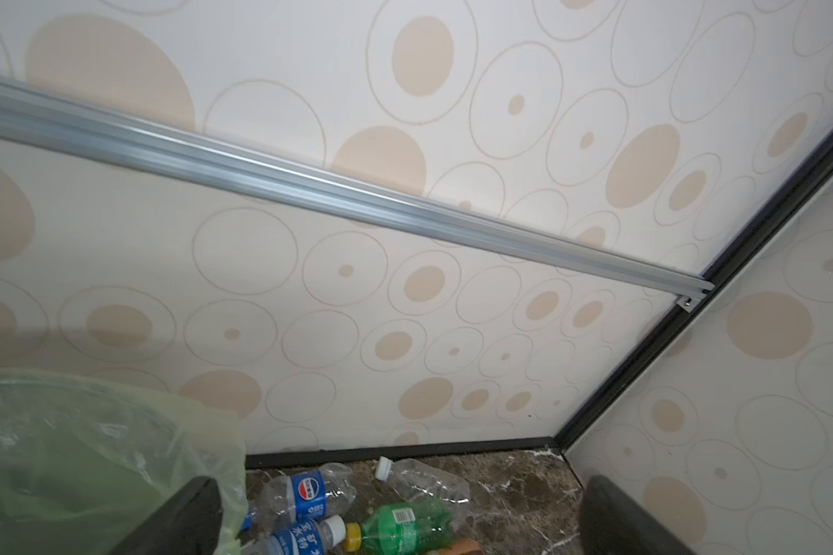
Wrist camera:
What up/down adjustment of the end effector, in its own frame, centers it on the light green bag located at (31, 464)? Move the gripper 11.8 centimeters down.
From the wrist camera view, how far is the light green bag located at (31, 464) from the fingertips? 29.3 centimeters away.
